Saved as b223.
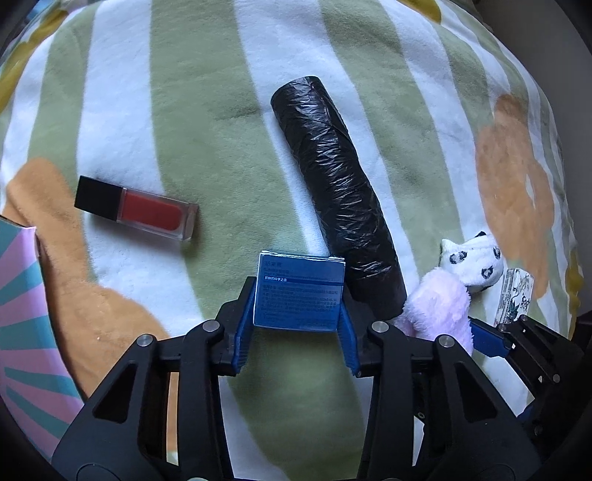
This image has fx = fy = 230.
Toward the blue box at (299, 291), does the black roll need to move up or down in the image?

down

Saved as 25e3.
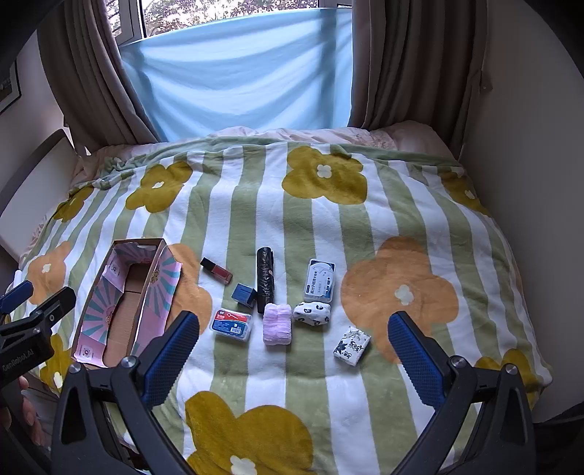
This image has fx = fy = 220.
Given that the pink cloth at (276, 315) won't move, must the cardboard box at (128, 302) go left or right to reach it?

right

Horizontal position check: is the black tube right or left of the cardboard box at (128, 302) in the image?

right

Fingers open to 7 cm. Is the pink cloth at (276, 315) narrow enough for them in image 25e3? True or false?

true

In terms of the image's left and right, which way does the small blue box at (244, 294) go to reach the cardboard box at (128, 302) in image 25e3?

left

